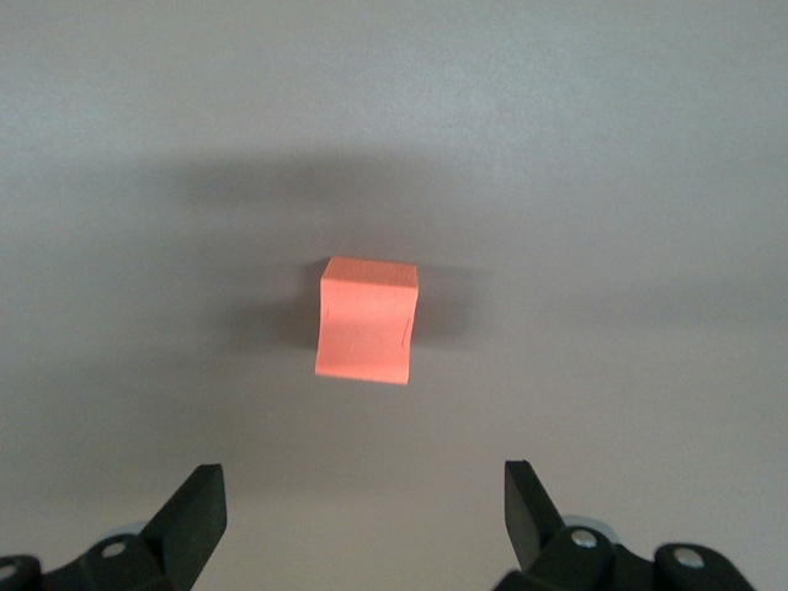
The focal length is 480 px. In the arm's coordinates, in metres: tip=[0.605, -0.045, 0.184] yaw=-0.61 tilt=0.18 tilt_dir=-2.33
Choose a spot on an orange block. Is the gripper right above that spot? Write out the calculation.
Orange block: at (367, 296)
Going straight down, the gripper lands at: (383, 329)
Error right in the image ≈ -0.009 m
Error up in the image ≈ 0.020 m
Image right, in the arm's axes = (cos(yaw), sin(yaw)) = (cos(-0.61), sin(-0.61)) = (0.820, -0.573)
Image up, in the arm's axes = (-sin(yaw), cos(yaw)) = (0.573, 0.820)
Move = error right · image right + error up · image up = -0.009 · (0.820, -0.573) + 0.020 · (0.573, 0.820) = (0.004, 0.022) m
Goal = tip + move = (0.605, -0.045) + (0.004, 0.022) = (0.609, -0.023) m
Distance to move = √(0.004² + 0.022²) = 0.022 m
Lined up (within 0.02 m)? 0.022 ≥ 0.02, so no
